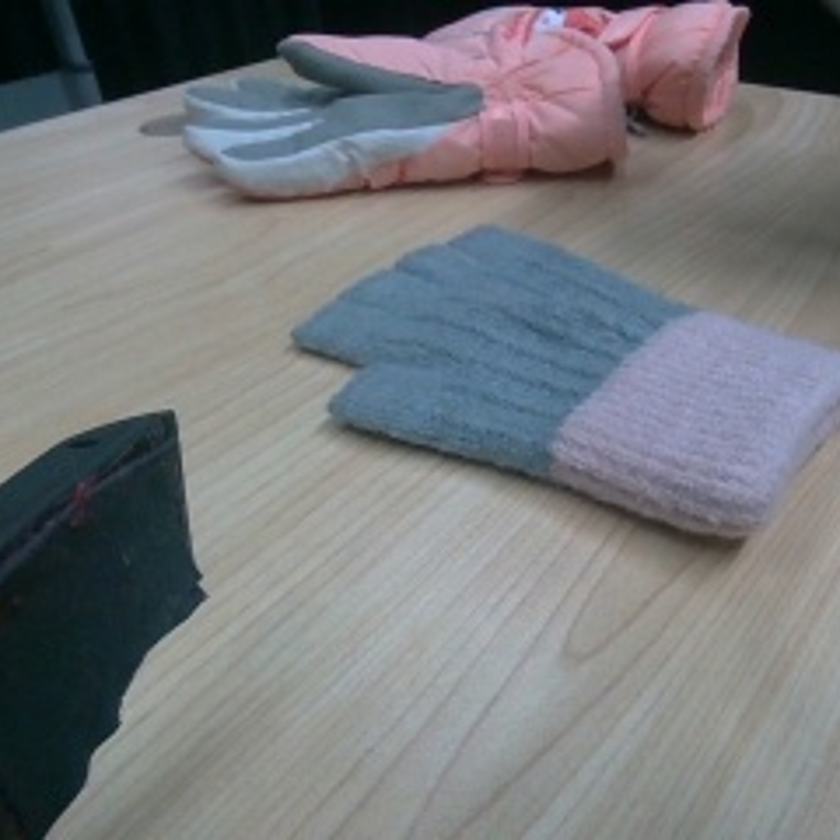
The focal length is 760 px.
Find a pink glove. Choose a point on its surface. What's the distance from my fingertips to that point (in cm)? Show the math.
Where the fingertips would meet: pixel (544, 471), depth ≈ 11.4 cm
Pink glove: pixel (491, 106), depth ≈ 34.0 cm
Ahead = object depth − fingertip depth = 34.0 − 11.4 = 22.6 cm
Right of the fingertips ≈ -0.4 cm
Down from the fingertips ≈ -14.8 cm
Total distance = √(ahead² + right² + down²) = √(22.6² + (-0.4)² + (-14.8)²) = 27.0 cm
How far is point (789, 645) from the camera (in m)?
0.15
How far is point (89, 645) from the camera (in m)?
0.07
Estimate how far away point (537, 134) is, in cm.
33.6
